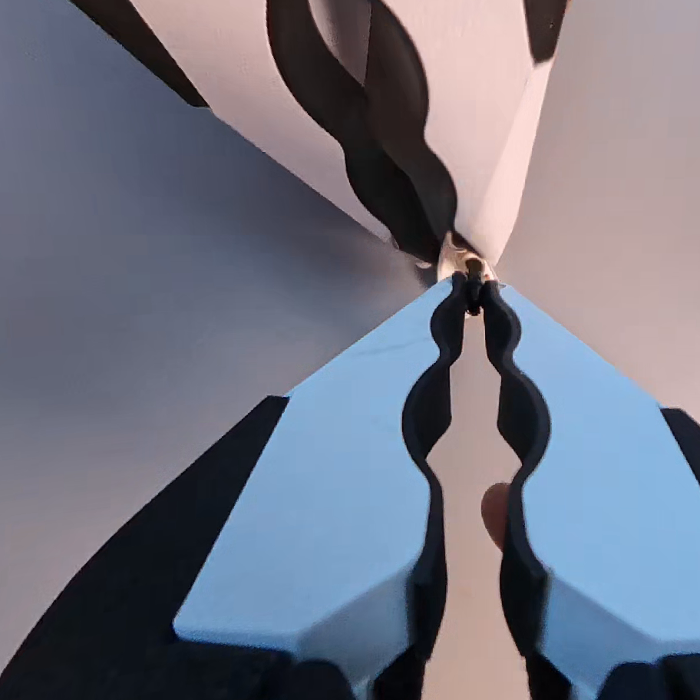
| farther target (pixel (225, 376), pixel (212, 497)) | pixel (225, 376) |
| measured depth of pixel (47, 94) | 18.3 cm |
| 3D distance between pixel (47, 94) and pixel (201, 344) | 7.6 cm |
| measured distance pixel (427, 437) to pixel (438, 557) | 3.0 cm |
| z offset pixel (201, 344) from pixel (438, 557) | 12.0 cm |
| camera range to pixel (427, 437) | 10.3 cm |
